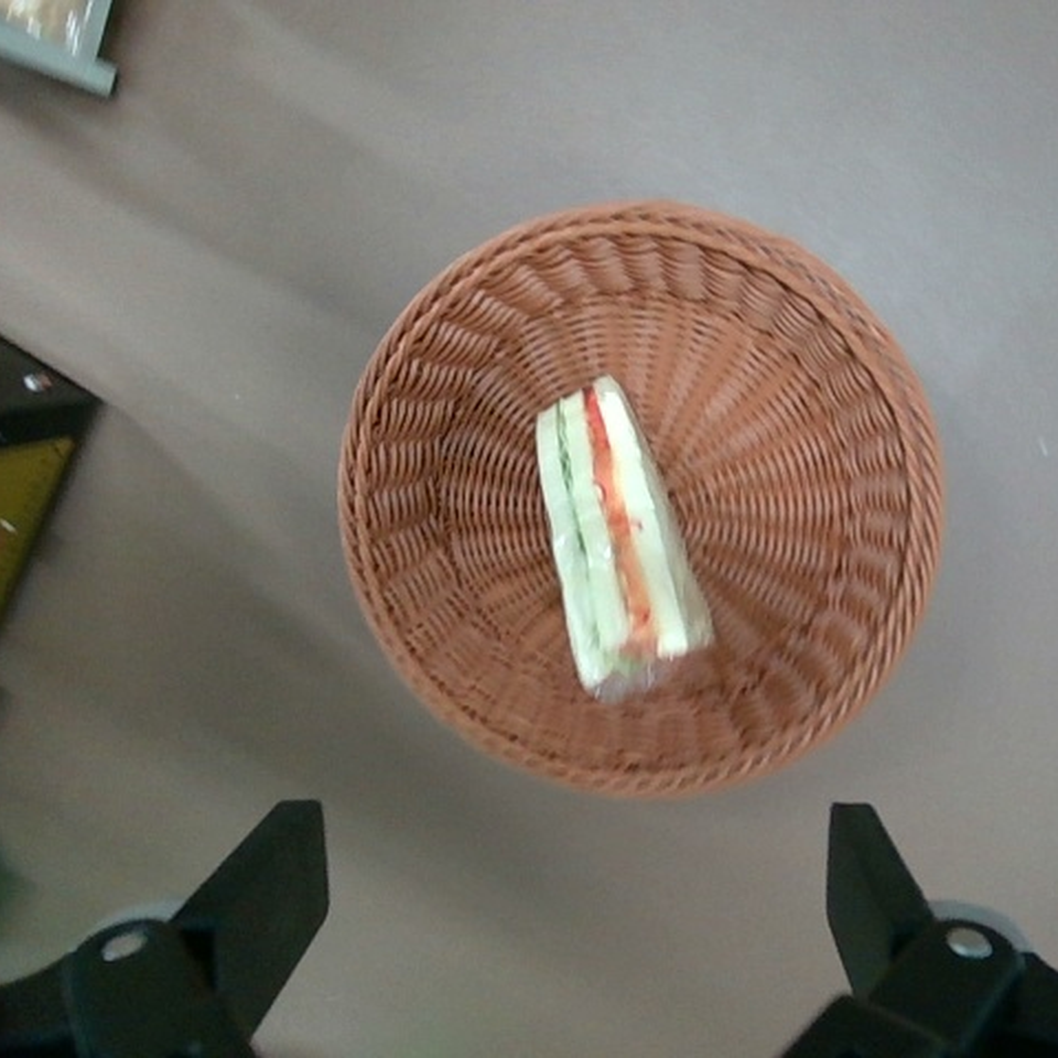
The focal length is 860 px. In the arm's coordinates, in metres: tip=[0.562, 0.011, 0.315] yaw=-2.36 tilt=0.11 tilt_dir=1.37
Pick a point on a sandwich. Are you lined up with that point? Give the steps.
Sandwich: at (622, 541)
Going straight down, the gripper lands at: (661, 550)
Offset right in the image ≈ -0.018 m
Offset up in the image ≈ 0.002 m
Image right, in the arm's axes = (cos(yaw), sin(yaw)) = (cos(-2.36), sin(-2.36)) = (-0.710, -0.704)
Image up, in the arm's axes = (-sin(yaw), cos(yaw)) = (0.704, -0.710)
Move = offset right · image right + offset up · image up = -0.018 · (-0.710, -0.704) + 0.002 · (0.704, -0.710) = (0.014, 0.011) m
Target = tip + move = (0.562, 0.011) + (0.014, 0.011) = (0.576, 0.022) m
Length of the move = √(0.014² + 0.011²) = 0.018 m
Lined up (within 0.02 m)? 0.018 < 0.02, so yes
